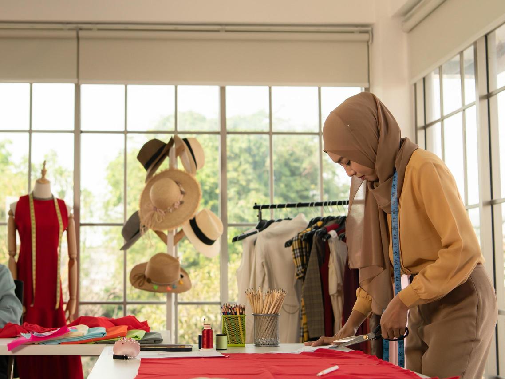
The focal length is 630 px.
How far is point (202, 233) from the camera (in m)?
4.46
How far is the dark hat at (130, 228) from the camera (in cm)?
458.2
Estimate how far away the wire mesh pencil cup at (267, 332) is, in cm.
232.4
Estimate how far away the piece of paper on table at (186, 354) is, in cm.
203.9
